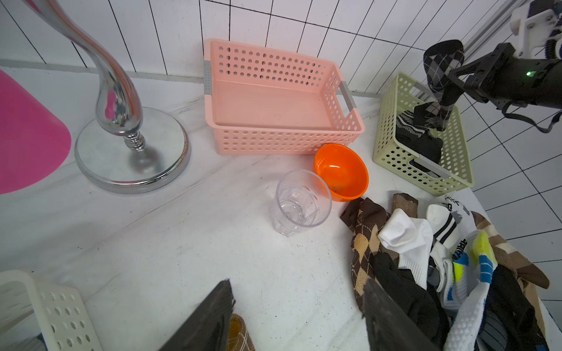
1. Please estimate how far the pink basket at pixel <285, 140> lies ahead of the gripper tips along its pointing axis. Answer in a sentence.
The forward offset of the pink basket at pixel <285, 140> from the gripper's fingertips along the gripper's pointing direction is 0.288 m.
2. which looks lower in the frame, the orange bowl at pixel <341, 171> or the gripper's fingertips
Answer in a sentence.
The gripper's fingertips are lower in the frame.
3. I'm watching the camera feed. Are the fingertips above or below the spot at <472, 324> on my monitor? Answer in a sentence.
The fingertips appear above the spot at <472, 324> in the shot.
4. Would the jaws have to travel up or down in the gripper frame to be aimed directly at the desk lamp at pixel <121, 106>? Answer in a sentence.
In the end effector's frame, the vertical direction toward the desk lamp at pixel <121, 106> is up.
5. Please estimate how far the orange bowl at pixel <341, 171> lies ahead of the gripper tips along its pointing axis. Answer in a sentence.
The forward offset of the orange bowl at pixel <341, 171> from the gripper's fingertips along the gripper's pointing direction is 0.303 m.
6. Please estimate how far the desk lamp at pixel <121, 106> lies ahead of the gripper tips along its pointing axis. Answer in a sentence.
The forward offset of the desk lamp at pixel <121, 106> from the gripper's fingertips along the gripper's pointing direction is 0.191 m.
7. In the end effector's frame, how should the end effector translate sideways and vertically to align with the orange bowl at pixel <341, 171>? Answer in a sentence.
To line the gripper up with the orange bowl at pixel <341, 171> in its own frame, it should move 0.104 m to the right and 0.087 m down.
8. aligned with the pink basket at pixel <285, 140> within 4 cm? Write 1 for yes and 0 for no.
1
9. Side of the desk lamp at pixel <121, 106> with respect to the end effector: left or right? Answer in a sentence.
Relative to my fingers, the desk lamp at pixel <121, 106> is on my left.
